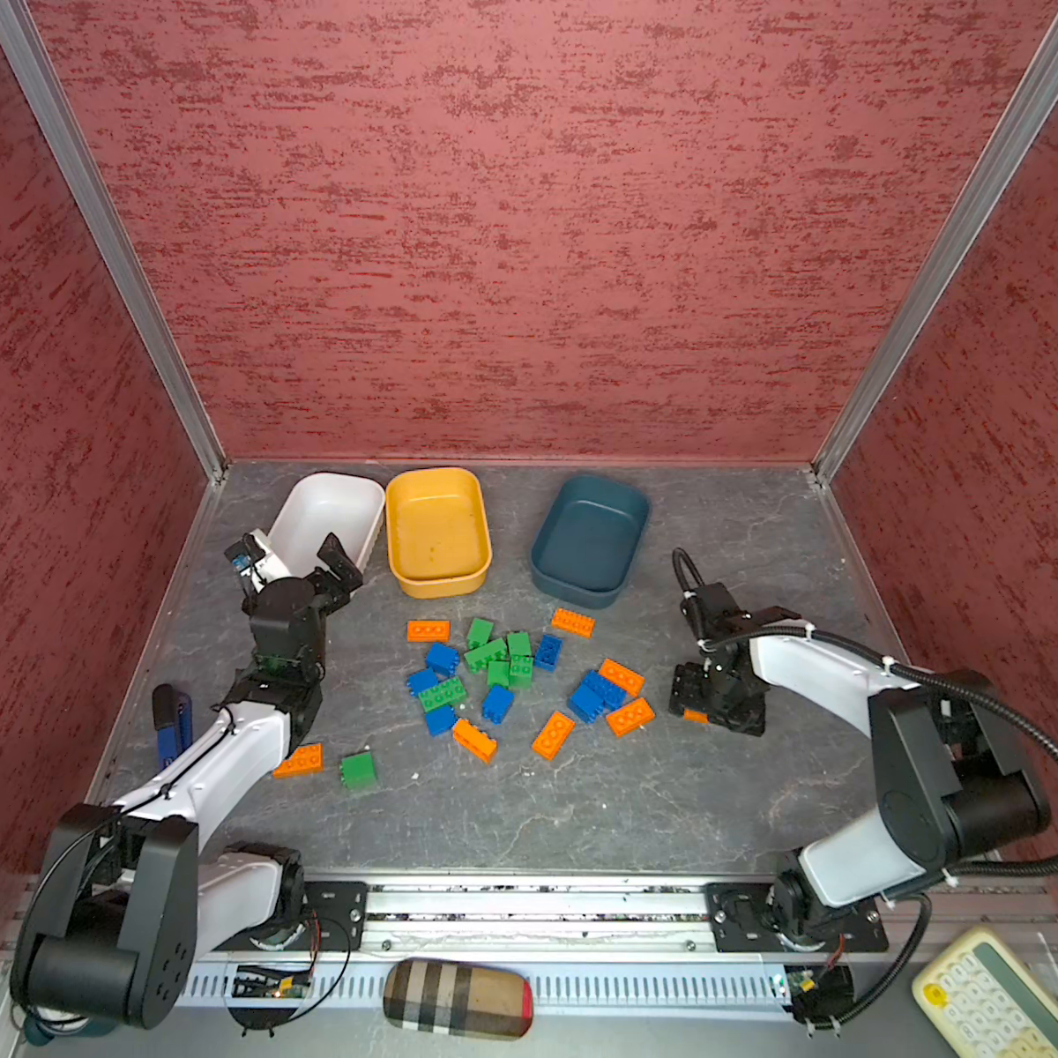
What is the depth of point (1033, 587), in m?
0.800
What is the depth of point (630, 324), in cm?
103.1
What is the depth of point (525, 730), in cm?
90.5
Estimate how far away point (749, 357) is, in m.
1.088
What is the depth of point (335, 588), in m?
0.779
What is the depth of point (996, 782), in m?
0.464
